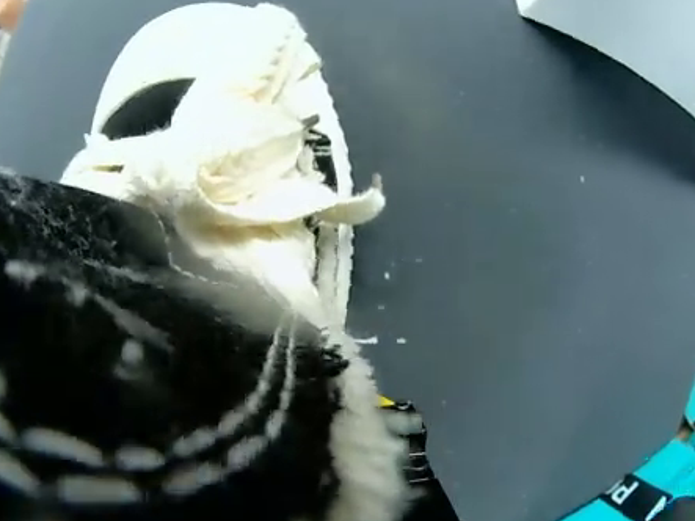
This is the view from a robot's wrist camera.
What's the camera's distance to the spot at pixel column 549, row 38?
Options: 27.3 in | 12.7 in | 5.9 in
5.9 in
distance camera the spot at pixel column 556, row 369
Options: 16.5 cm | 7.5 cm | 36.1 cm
16.5 cm
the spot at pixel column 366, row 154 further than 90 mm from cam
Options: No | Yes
Yes
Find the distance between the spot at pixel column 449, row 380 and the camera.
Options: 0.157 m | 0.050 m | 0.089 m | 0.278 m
0.157 m
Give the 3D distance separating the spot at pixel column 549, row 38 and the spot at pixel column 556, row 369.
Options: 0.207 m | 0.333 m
0.207 m
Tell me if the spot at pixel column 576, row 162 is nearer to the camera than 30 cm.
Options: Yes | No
Yes
